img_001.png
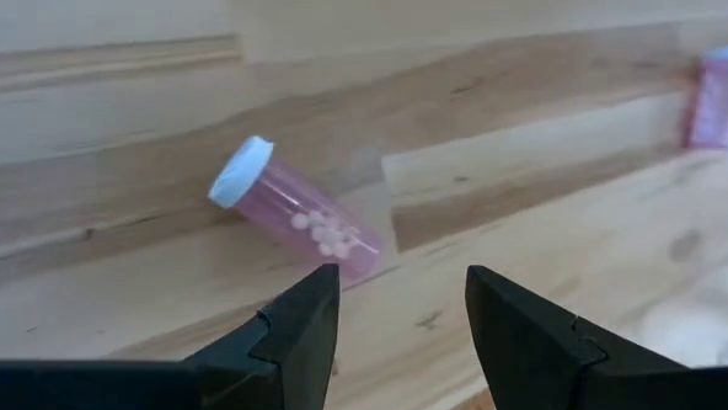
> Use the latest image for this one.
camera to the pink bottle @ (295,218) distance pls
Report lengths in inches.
6.0 inches.
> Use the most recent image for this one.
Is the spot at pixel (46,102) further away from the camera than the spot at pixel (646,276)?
Nope.
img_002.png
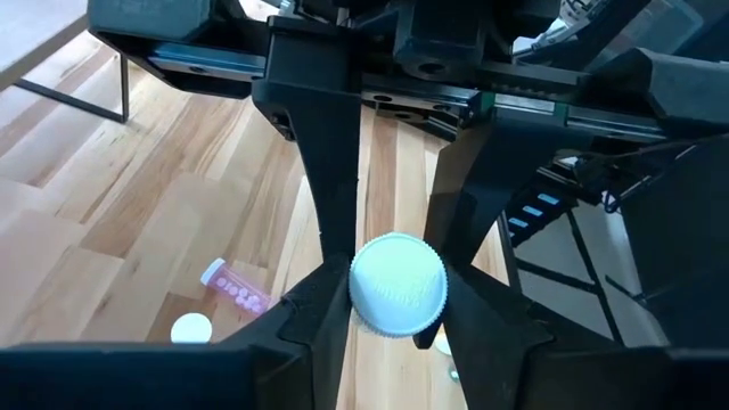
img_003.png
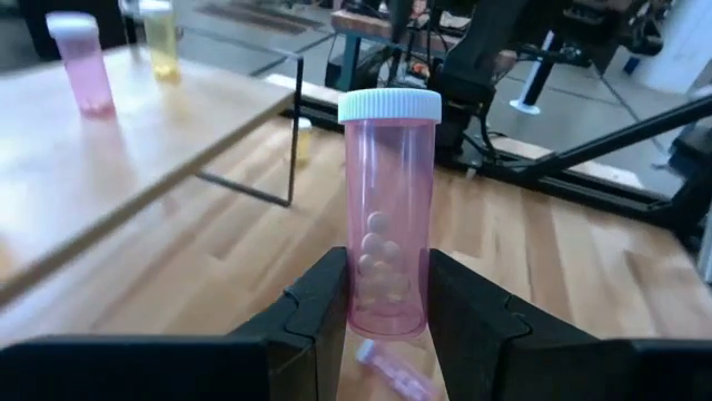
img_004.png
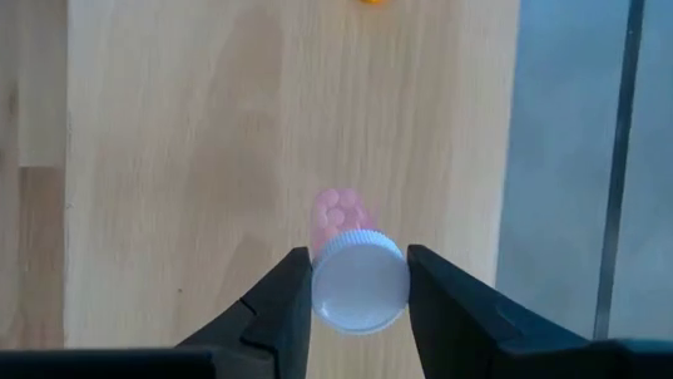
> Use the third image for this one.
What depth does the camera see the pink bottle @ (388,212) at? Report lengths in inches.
3.6 inches.
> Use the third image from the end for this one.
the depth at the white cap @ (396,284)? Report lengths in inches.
3.8 inches.
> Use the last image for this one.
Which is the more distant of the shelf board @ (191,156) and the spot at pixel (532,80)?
The spot at pixel (532,80).
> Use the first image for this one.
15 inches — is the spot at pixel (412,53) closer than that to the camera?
Yep.
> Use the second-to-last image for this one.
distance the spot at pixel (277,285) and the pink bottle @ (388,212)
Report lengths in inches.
11.2 inches.
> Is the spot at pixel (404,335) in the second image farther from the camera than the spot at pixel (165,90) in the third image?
Nope.
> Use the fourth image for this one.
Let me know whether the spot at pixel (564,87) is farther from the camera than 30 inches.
Yep.
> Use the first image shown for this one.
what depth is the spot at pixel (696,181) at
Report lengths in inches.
10.8 inches.
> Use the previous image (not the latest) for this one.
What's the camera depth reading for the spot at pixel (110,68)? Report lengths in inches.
13.2 inches.
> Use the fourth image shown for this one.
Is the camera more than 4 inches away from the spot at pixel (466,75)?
Yep.
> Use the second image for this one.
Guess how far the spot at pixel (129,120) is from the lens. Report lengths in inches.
16.2 inches.
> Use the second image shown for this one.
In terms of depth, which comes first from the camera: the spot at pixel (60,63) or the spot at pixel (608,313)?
The spot at pixel (60,63).
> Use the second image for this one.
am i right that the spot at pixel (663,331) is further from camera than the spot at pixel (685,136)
Yep.
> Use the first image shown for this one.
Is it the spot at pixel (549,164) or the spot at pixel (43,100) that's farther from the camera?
The spot at pixel (549,164).
